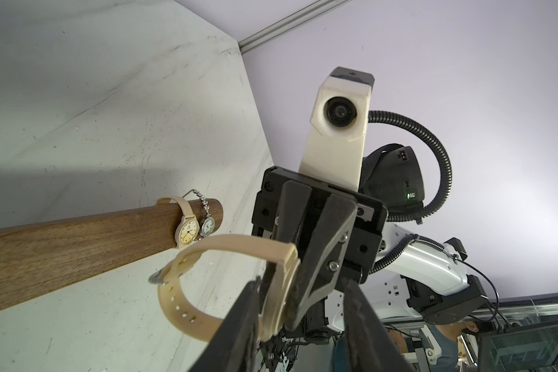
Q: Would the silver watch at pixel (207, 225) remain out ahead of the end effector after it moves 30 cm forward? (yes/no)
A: no
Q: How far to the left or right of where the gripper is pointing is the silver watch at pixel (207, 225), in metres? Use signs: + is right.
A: -0.137
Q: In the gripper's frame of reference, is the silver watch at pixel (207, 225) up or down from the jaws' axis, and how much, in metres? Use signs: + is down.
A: 0.136
